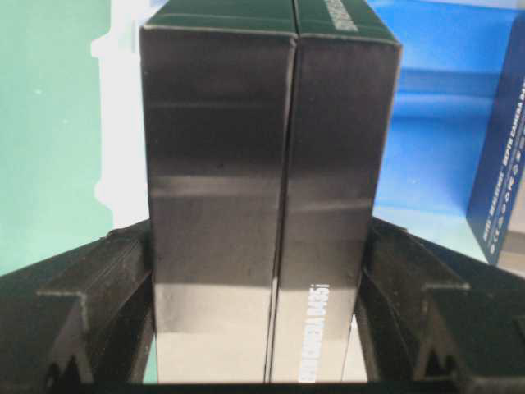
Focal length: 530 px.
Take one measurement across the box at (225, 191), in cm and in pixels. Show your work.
Real span: about 2.7 cm
Endpoints: (148, 191), (280, 191)
Span in pixels = 280 - 148 = 132 px
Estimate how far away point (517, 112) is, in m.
0.314
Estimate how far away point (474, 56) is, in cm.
36.0
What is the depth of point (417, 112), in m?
0.378
